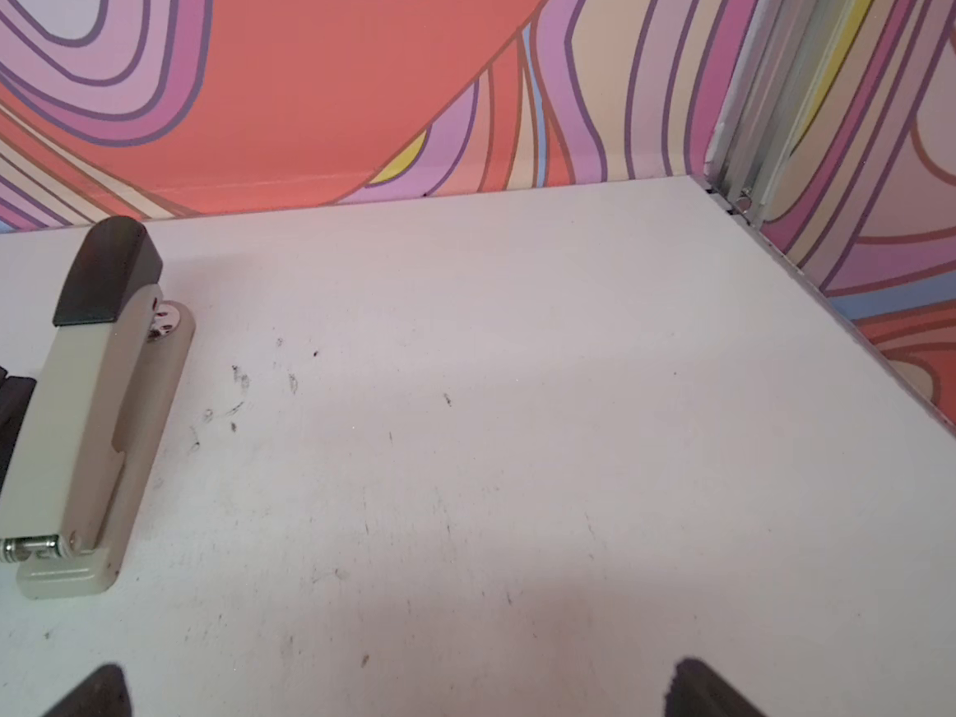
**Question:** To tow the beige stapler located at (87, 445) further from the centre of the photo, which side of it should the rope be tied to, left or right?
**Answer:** Left.

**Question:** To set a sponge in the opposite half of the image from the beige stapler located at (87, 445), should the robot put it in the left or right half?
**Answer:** Right.

